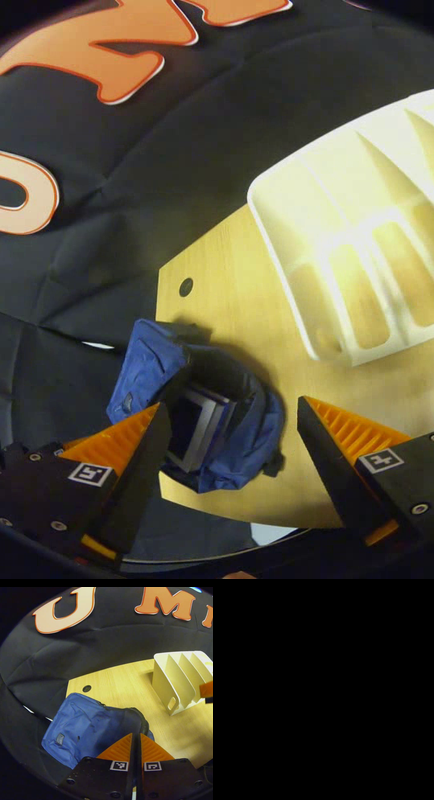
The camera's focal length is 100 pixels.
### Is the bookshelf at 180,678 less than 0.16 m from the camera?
no

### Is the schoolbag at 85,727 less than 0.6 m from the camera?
yes

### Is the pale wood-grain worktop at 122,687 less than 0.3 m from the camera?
no

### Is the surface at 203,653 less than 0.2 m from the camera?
no

